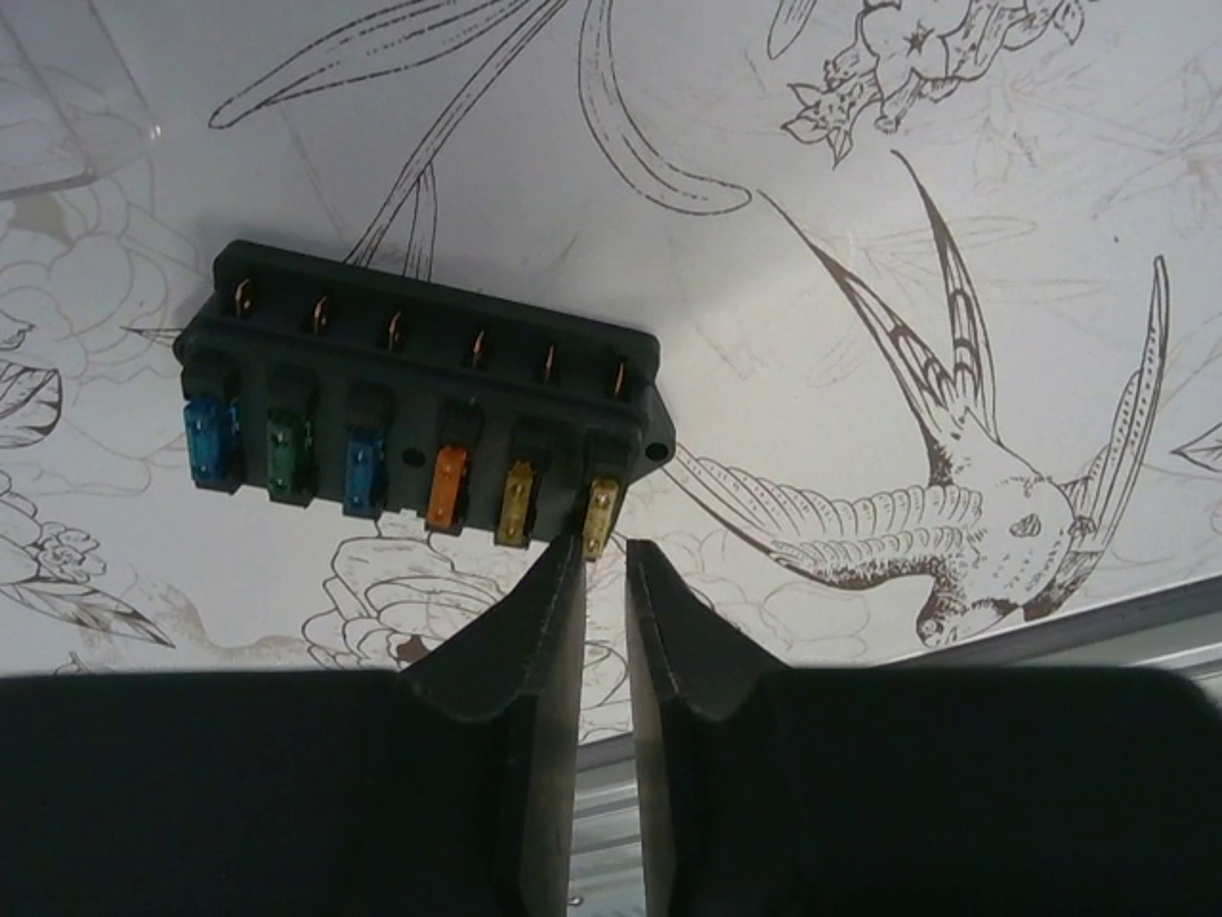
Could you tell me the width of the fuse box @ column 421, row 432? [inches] 2 in
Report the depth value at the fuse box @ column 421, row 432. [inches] 6 in
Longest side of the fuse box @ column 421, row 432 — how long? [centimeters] 11 cm
